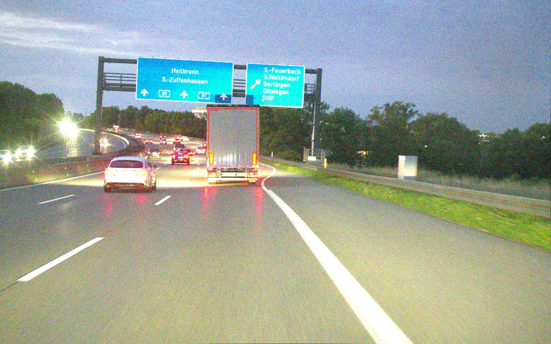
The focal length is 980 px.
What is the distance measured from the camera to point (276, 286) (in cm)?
1156

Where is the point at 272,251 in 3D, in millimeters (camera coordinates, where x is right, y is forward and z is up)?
(-22, 15643, -1316)

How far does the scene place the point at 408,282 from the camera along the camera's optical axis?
11967 mm

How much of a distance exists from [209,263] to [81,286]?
2.81m

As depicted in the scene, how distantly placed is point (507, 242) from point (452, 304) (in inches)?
300

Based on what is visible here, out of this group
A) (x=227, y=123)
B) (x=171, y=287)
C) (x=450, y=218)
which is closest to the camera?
(x=171, y=287)

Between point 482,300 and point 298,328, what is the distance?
264cm

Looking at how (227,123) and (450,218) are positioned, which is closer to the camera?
(450,218)

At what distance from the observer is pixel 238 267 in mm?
13602

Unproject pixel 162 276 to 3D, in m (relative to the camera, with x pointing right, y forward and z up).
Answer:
(-1.43, 12.58, -1.37)

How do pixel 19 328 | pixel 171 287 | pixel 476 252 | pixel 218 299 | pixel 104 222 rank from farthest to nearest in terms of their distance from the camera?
pixel 104 222 → pixel 476 252 → pixel 171 287 → pixel 218 299 → pixel 19 328

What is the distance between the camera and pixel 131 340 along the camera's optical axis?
26.6 ft

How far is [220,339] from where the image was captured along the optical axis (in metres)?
8.22

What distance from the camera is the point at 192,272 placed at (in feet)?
42.4

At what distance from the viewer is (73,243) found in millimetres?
16927

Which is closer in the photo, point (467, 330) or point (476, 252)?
point (467, 330)

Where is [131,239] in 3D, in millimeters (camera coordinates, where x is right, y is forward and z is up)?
(-2602, 17983, -1284)

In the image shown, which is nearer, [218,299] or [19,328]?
[19,328]

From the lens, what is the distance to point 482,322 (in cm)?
925

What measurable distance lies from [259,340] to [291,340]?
27cm

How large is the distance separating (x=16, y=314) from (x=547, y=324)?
4.98 m

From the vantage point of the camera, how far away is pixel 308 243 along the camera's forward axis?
56.4ft

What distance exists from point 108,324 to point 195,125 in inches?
1466
